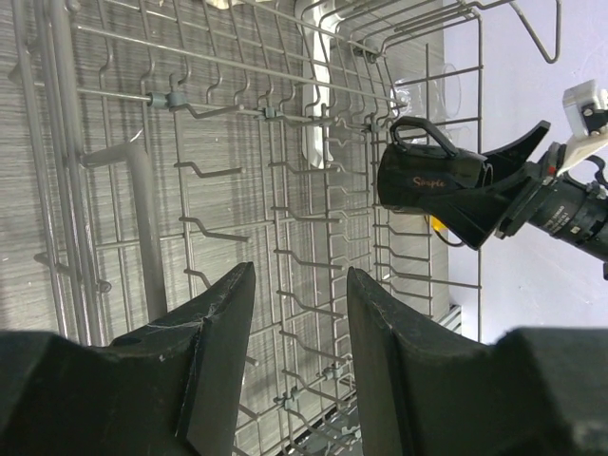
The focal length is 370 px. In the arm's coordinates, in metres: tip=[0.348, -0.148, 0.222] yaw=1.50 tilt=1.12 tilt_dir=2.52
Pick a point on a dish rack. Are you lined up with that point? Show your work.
Dish rack: at (210, 137)
Where the gripper would land, going straight down: (107, 247)
Error right in the image ~ 0.096 m
Error up in the image ~ 0.104 m
Image right, in the arm's axes = (cos(yaw), sin(yaw)) = (cos(1.50), sin(1.50)) = (0.071, 0.997)
Image up, in the arm's axes = (-sin(yaw), cos(yaw)) = (-0.997, 0.071)
Move = error right * image right + error up * image up = 0.096 * (0.071, 0.997) + 0.104 * (-0.997, 0.071) = (-0.097, 0.103) m
Goal = tip + move = (0.348, -0.148) + (-0.097, 0.103) = (0.251, -0.045) m
Length of the move = sqrt((-0.097)**2 + 0.103**2) = 0.141 m
Lined up (within 0.02 m)? 0.141 >= 0.02, so no
